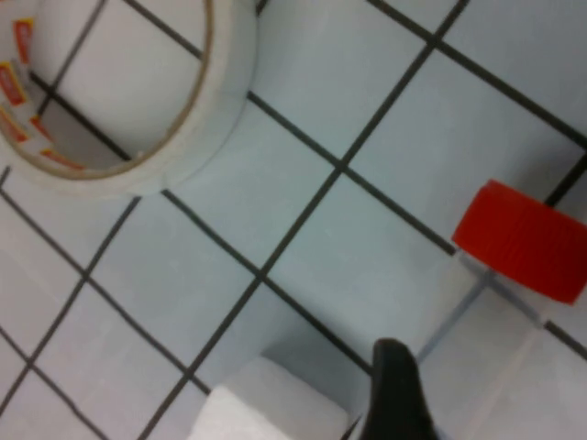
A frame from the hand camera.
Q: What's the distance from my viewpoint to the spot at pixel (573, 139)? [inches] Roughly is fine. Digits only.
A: 6
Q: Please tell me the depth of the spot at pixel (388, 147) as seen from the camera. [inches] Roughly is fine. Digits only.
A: 6
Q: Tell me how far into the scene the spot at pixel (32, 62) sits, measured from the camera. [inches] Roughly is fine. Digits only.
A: 8
